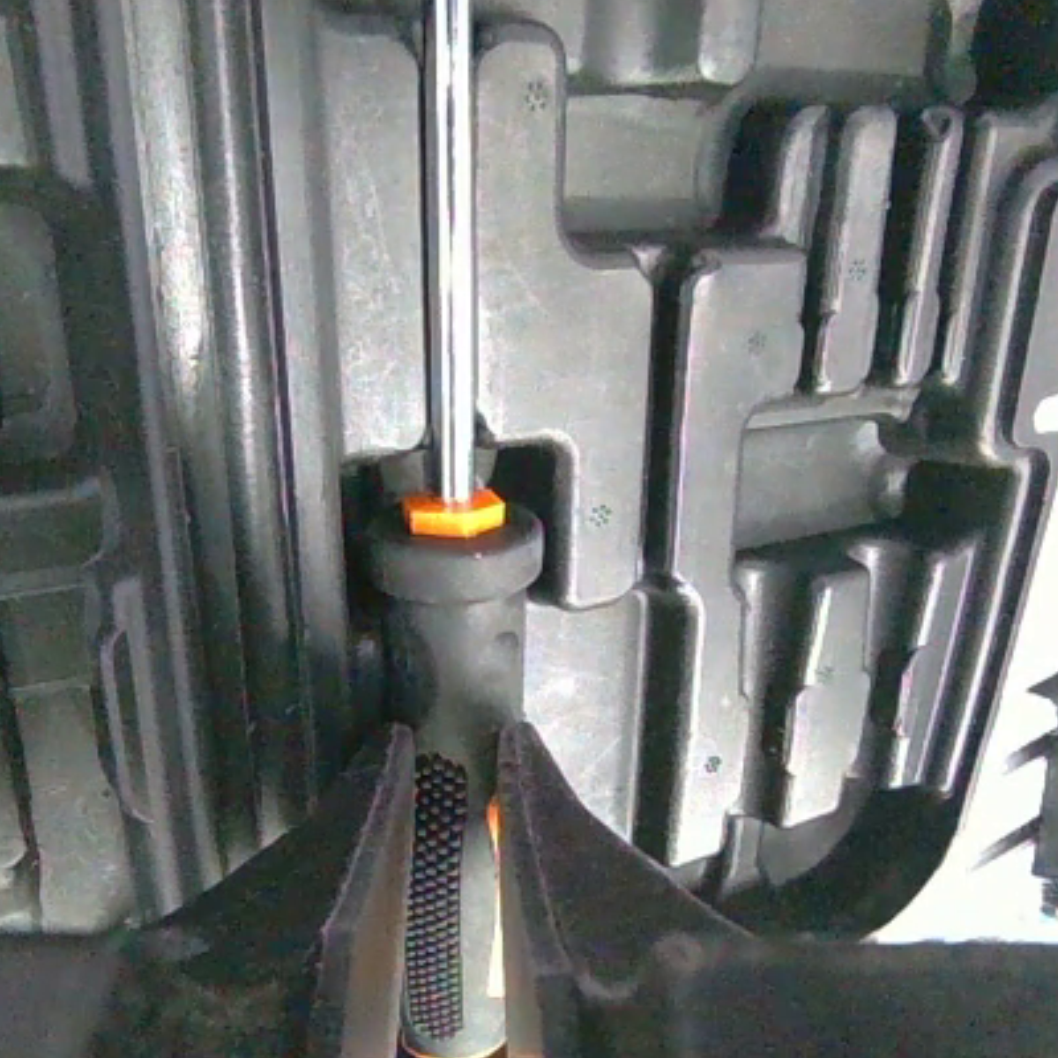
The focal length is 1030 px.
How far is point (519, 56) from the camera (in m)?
0.12
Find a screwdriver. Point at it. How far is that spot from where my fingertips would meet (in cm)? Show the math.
Where the fingertips would meet: at (448, 745), depth ≈ 14.9 cm
Screwdriver: at (453, 556), depth ≈ 12.7 cm
Forward = object depth − fingertip depth = 12.7 − 14.9 = -2.2 cm
Right of the fingertips ≈ 0.1 cm
Down from the fingertips ≈ -2.6 cm
Distance = √(forward² + right² + down²) = √((-2.2)² + 0.1² + (-2.6)²) = 3.4 cm
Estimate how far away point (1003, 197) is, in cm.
17.4
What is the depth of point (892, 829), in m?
0.25
